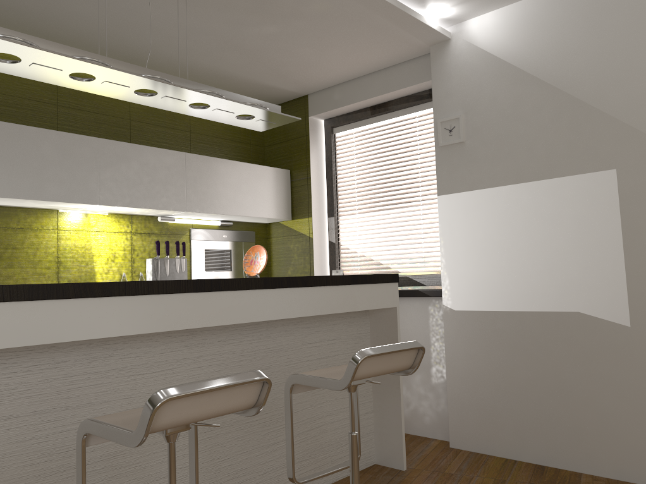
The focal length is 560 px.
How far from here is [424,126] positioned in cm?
1359

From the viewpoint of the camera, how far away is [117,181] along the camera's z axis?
3.63 m

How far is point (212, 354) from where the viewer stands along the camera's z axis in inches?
100

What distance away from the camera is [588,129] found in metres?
3.11

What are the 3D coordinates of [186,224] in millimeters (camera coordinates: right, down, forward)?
(-1072, -136, 4389)

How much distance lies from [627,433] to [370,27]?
8.96ft

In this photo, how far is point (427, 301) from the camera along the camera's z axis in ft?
12.8

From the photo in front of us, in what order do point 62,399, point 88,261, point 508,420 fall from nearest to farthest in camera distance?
point 62,399 < point 508,420 < point 88,261

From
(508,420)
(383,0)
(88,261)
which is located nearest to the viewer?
(383,0)

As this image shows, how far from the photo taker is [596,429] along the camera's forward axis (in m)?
3.04

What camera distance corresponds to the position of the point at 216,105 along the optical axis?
2747mm

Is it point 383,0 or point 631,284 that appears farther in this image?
point 383,0

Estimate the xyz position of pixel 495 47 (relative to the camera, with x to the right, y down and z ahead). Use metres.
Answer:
(1.08, -1.21, 3.49)

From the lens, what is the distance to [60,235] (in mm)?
3666

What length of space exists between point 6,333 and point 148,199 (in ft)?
7.04

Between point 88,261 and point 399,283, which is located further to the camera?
point 399,283

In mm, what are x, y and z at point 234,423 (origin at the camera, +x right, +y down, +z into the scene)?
(-410, 842, 2607)

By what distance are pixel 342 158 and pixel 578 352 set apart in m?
10.5

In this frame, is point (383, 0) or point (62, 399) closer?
point (62, 399)

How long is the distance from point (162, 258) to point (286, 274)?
117 centimetres

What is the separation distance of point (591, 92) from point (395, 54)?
1362mm

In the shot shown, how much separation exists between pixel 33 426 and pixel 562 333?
2.66 meters

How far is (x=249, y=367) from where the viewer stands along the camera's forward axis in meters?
2.69
